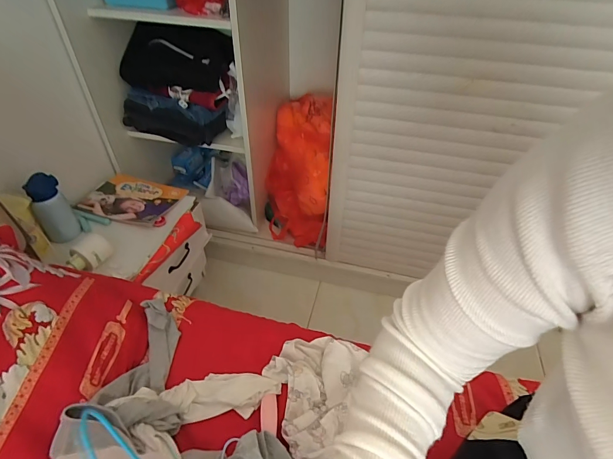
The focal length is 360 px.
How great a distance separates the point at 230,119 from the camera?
3.960 feet

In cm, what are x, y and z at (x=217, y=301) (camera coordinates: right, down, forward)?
(-35.1, 28.4, 142.4)

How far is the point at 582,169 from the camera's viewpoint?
0.174m

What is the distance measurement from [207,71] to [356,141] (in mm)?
530

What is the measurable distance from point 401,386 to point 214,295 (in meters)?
1.194

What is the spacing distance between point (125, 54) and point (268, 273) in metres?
0.880

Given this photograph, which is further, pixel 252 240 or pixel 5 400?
pixel 252 240

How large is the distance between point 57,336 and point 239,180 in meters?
0.857

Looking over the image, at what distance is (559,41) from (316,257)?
93.0 centimetres

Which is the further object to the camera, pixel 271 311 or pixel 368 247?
pixel 271 311

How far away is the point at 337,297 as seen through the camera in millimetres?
1408

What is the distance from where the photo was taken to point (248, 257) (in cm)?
141.6

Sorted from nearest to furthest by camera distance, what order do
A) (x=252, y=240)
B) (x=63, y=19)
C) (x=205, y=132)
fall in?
(x=63, y=19)
(x=205, y=132)
(x=252, y=240)

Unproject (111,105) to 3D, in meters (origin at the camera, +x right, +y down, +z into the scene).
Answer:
(-0.619, -0.394, 1.144)

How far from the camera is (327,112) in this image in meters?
1.298

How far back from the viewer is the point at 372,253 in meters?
1.299

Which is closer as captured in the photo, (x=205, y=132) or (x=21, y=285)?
(x=21, y=285)

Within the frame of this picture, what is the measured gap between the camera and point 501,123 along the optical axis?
3.014 ft

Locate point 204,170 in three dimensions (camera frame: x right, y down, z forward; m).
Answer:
(-0.436, -0.254, 1.537)

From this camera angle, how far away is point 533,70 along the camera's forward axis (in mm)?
780

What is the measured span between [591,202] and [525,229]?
37mm

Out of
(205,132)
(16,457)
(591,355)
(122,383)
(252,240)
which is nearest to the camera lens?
(591,355)

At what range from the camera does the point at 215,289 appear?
141.7cm
